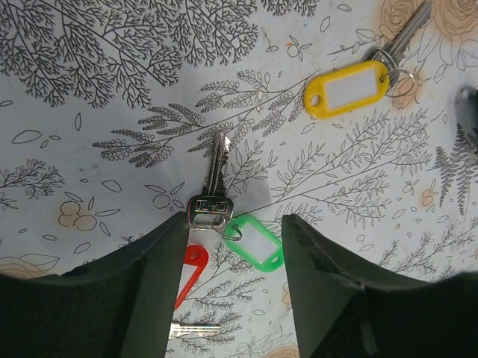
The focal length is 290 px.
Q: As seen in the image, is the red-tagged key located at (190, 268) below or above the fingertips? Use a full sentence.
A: In the image, the red-tagged key located at (190, 268) is below the fingertips.
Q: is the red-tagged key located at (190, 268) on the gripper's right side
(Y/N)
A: N
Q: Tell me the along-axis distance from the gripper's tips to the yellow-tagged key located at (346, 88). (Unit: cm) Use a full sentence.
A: Moving straight along its axis, the tool tip reaches the level of the yellow-tagged key located at (346, 88) after 5.2 centimeters.
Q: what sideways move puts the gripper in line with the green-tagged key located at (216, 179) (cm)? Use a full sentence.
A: The lateral move that lines the hand up with the green-tagged key located at (216, 179) is 0.8 centimeters to the left.
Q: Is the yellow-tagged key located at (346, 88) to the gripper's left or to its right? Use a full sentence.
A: With respect to the fingers, the yellow-tagged key located at (346, 88) is located on the right.
